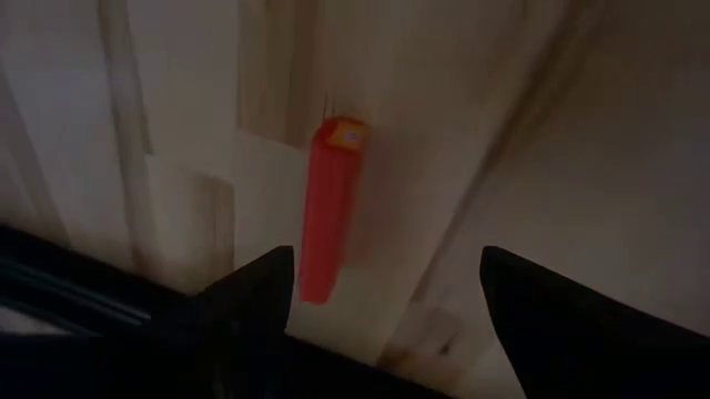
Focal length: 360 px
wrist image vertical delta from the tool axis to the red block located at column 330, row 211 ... up by 0.011 metres
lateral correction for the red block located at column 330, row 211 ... left
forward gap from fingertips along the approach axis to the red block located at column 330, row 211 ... 0.016 metres
